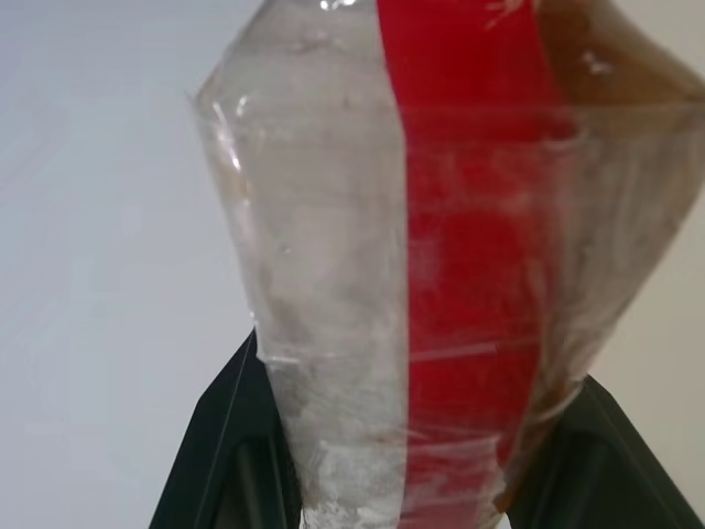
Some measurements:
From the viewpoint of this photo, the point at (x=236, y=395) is 2.8 inches away.
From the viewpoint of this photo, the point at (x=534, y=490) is 2.8 inches away.
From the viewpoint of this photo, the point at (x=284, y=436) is 2.6 inches away.
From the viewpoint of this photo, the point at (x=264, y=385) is 2.6 inches away.
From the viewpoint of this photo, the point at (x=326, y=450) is 2.7 inches away.
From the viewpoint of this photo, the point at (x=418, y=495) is 2.6 inches away.
